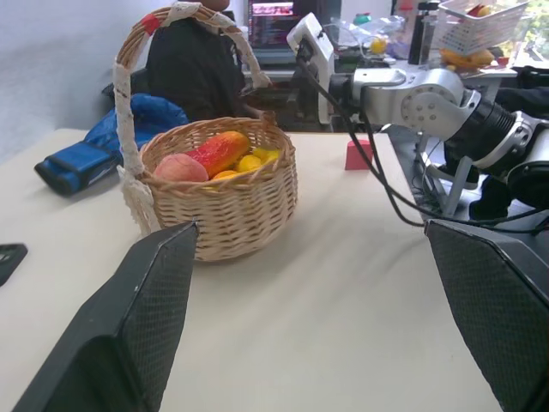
How far does pixel (74, 176) lie from the point of view of this shot?
=> 60 cm
Quick one: depth of pixel (256, 232)?
=> 40 cm
Calculate the distance from pixel (440, 244) to pixel (256, 232).
=> 31 cm
Of pixel (440, 244) and pixel (515, 252), which sits deeper in the scene?
=> pixel (440, 244)
Would you say pixel (491, 166) sits under 15 cm away from the camera? Answer yes or no.
=> no
Kindly provide the distance between pixel (109, 152) and pixel (491, 166).
=> 64 cm
